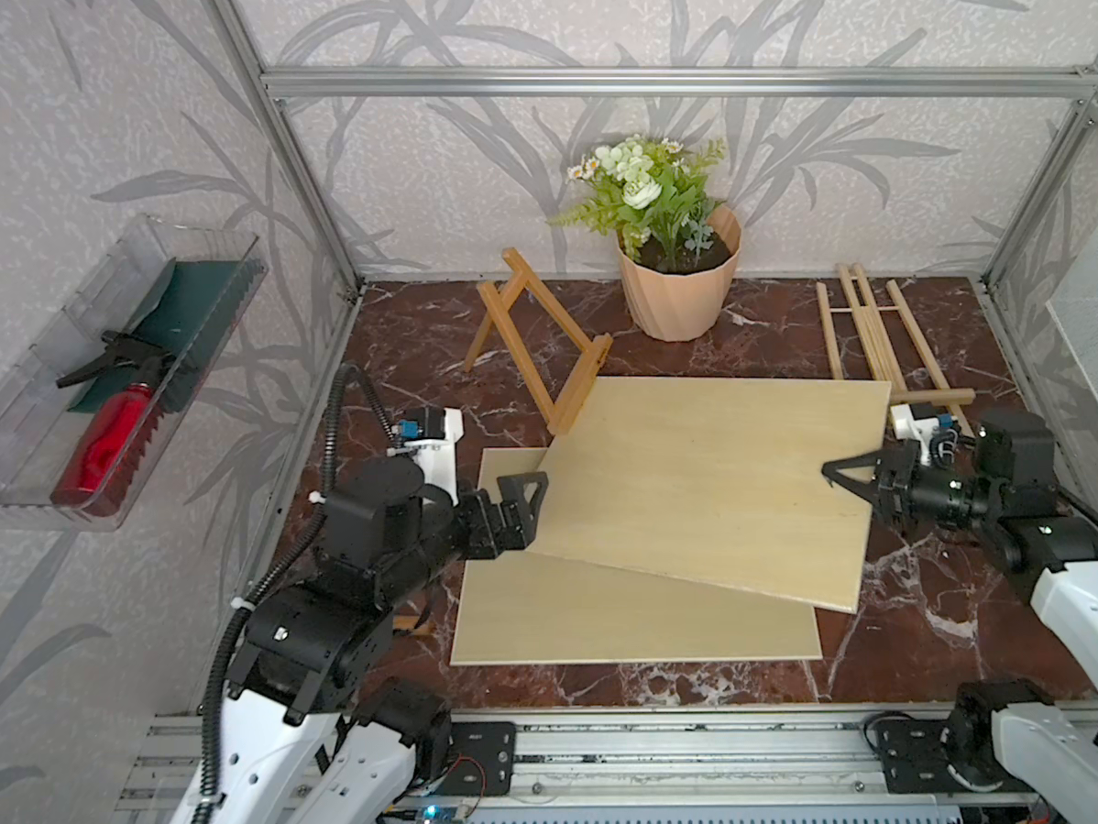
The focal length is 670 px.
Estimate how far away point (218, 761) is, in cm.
42.8
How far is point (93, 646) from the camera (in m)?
0.703
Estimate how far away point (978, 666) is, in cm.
81.7
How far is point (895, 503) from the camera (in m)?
0.687
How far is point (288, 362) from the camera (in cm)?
107.6
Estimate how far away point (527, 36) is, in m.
0.926
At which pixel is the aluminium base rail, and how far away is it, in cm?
(798, 786), 73.7 cm
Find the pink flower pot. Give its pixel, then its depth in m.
(679, 291), 1.013 m
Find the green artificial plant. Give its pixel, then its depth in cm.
(650, 192), 92.2 cm
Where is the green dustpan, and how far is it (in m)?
(201, 310), 0.694 m
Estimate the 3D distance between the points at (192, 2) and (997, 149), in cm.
116.0
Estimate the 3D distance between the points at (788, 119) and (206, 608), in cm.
106.0
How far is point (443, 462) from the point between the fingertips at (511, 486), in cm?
10.9
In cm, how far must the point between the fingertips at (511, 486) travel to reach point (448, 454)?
11.0
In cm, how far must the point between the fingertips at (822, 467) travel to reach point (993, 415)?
18.9
